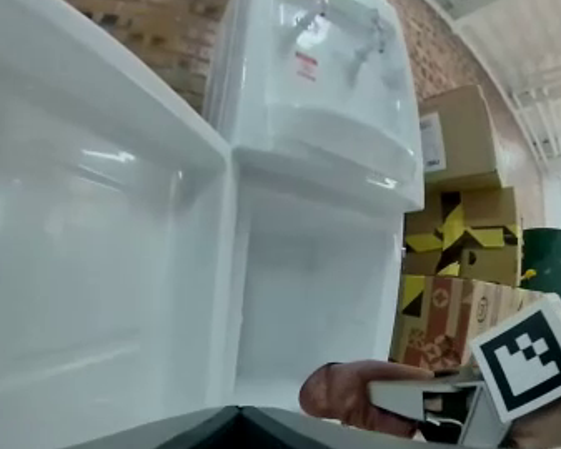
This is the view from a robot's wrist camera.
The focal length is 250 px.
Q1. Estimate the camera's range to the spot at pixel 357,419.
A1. 21.1 centimeters

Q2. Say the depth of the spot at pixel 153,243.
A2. 18.8 centimeters

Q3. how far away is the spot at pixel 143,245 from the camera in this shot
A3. 17.7 centimeters

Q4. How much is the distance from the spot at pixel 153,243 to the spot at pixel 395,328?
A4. 52.6 centimeters

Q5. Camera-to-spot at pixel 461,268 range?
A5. 58.2 centimeters

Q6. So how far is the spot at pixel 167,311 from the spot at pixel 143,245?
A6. 6.4 centimeters

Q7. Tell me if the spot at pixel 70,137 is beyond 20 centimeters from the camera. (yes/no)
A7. no

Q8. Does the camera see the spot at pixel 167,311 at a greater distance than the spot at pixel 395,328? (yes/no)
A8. no

